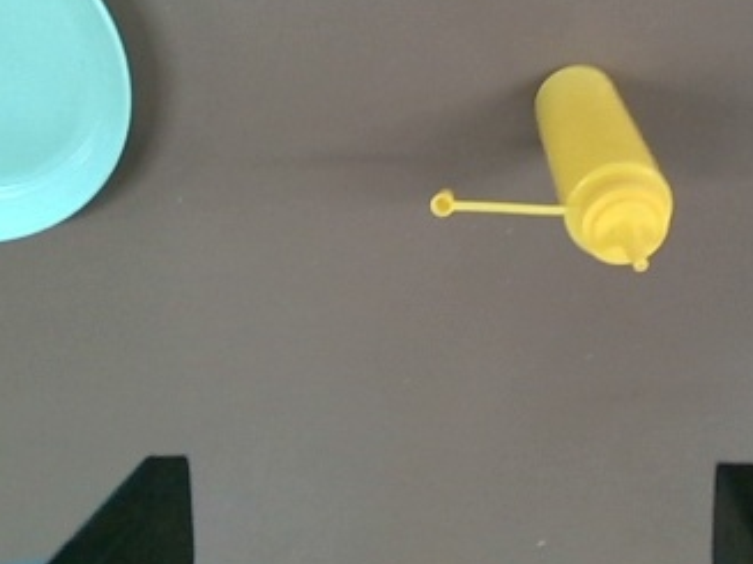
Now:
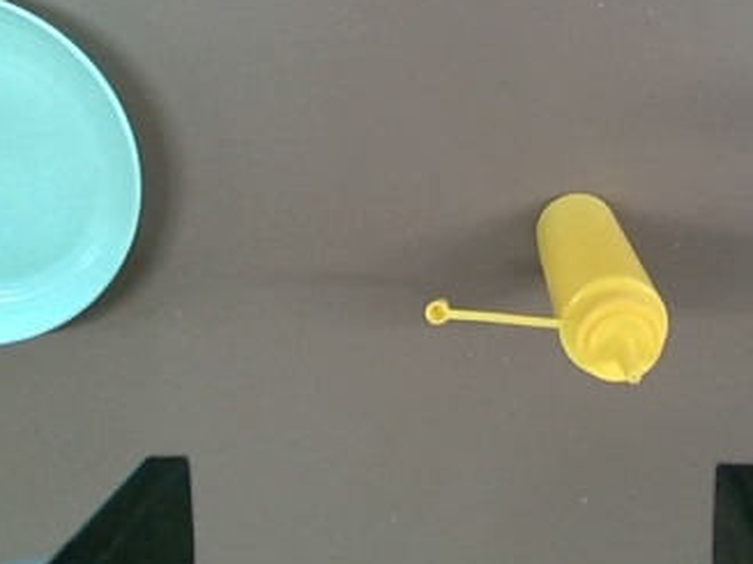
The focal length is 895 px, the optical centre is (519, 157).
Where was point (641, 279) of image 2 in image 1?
[643, 160]
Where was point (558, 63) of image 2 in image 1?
out of view
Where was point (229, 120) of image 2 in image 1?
[213, 5]
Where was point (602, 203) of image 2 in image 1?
[601, 75]
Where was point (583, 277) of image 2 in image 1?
[586, 161]
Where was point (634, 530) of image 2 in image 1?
[637, 383]
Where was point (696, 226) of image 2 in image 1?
[697, 94]
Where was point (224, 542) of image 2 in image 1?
[246, 409]
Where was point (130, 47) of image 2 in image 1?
out of view
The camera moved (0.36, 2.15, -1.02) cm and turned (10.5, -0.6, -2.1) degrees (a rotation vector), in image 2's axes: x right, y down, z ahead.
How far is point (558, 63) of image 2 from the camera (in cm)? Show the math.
In image 1: out of view, so can't triangulate
Depth by eye ~ 49.6 cm
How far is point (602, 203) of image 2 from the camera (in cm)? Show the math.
In image 1: (601, 75)
Lens distortion: small
Without the rotation = (601, 75) rotated by (-10.5, 0.6, 2.1) degrees = (610, 243)
Shift in y = 243 - 203 = 40 px
Pixels from centre = 243 - 157 = 86 px
Depth = (focal length * move down - pixels from centre * move ahead) / shift = (895 * 2.15 - 86 * (-1.02)) / 40 = (1924.25 - (-87.72)) / 40 = 2011.97 / 40 = 50.3 cm
